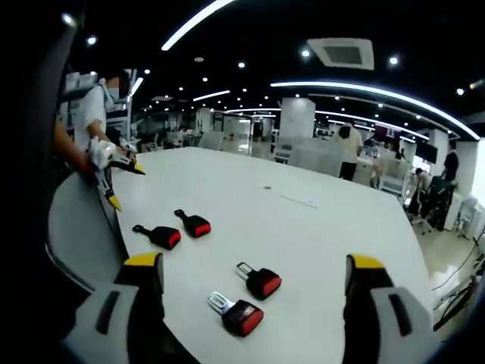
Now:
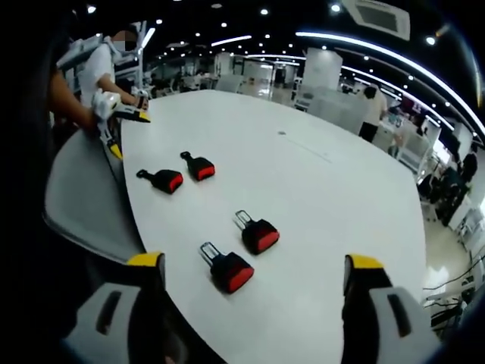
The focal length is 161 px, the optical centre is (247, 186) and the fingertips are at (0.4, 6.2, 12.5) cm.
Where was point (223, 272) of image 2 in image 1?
[235, 317]
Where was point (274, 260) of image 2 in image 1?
[280, 303]
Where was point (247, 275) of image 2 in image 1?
[258, 318]
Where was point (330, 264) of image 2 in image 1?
[333, 297]
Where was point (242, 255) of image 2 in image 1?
[250, 301]
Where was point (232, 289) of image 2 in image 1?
[245, 332]
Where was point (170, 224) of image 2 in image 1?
[173, 277]
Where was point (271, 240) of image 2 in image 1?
[275, 284]
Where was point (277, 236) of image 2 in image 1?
[280, 281]
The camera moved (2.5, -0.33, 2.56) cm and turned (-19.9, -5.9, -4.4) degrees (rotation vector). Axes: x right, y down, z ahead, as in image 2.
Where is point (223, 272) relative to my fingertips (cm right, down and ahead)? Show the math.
In image 1: (235, 317)
Lens distortion: too large to triangulate
Depth ≈ 19.3 cm
Right of the camera ≈ -3.3 cm
Down from the camera ≈ 11.6 cm
Offset = (right, down, depth) − fingertips = (-3.3, 11.6, 19.3) − (0.4, 6.2, 12.5) = (-3.7, 5.4, 6.8) cm
Between the fingers? no
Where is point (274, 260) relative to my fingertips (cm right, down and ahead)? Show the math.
In image 1: (280, 303)
Lens distortion: too large to triangulate
Depth ≈ 23.9 cm
Right of the camera ≈ 4.4 cm
Down from the camera ≈ 12.1 cm
Offset = (right, down, depth) − fingertips = (4.4, 12.1, 23.9) − (0.4, 6.2, 12.5) = (4.0, 5.9, 11.4) cm
Between the fingers? no
